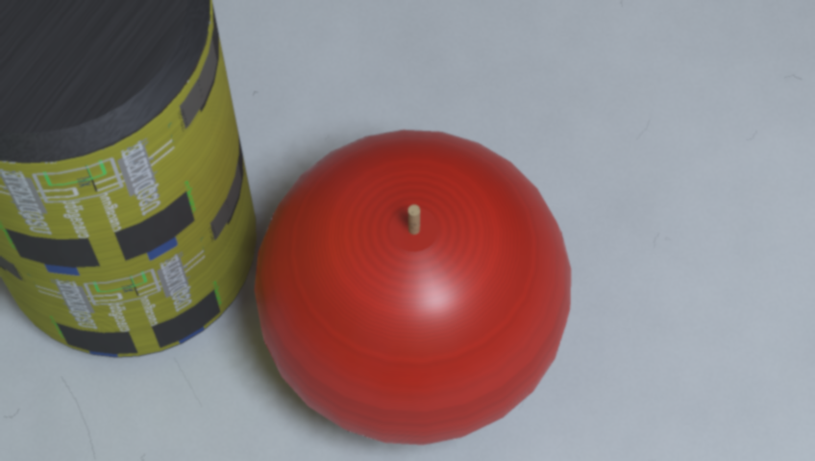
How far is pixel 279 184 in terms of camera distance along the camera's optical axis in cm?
45.4

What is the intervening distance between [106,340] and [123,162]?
9.3 cm

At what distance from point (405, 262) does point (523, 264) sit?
0.03 m

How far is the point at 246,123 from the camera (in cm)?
46.1

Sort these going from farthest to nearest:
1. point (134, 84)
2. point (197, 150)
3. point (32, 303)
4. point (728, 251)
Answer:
point (728, 251)
point (32, 303)
point (197, 150)
point (134, 84)

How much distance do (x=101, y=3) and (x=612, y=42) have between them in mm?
179

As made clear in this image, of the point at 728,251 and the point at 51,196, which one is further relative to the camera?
the point at 728,251

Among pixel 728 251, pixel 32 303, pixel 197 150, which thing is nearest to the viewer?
pixel 197 150

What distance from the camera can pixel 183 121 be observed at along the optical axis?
0.34 m

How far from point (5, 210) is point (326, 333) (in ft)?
0.24

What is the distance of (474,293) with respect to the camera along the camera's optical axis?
372mm

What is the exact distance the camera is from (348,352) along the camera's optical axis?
37.4 cm

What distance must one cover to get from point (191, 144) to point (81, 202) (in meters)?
0.03

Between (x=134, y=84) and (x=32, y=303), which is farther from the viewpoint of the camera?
(x=32, y=303)

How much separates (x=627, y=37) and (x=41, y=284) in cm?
17.8

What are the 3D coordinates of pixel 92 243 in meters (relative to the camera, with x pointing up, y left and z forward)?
(-0.003, 0.067, 0.363)

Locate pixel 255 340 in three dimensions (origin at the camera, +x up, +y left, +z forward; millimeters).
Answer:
(-28, 39, 436)

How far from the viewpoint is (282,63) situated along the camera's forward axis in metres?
0.47

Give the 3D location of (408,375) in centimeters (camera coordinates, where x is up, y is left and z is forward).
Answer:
(-3.1, 0.0, 37.3)

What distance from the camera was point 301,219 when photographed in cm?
38.4

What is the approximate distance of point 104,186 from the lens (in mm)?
341

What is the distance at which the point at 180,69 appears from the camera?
0.33 m

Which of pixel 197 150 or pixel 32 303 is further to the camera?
pixel 32 303
